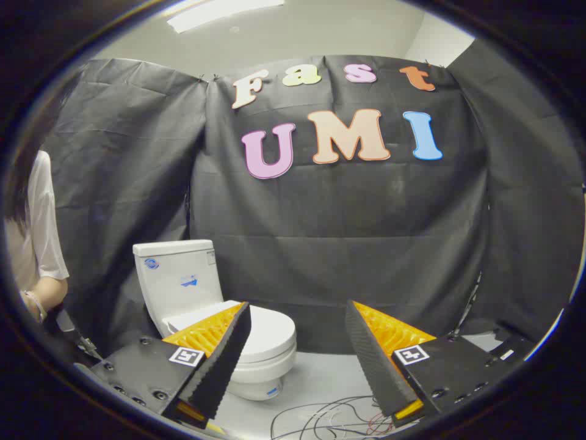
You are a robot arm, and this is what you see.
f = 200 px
camera-to-point at <197, 295> distance ... 27.0 inches
the point at <232, 188> depth (from camera) ... 38.6 inches
nearer item, the point at <208, 294> vs the point at <199, 205> ... the point at <208, 294>
the point at <157, 315> observed depth ... 19.9 inches
extra depth of the point at <423, 196> over the point at <138, 267> ... 7.3 inches
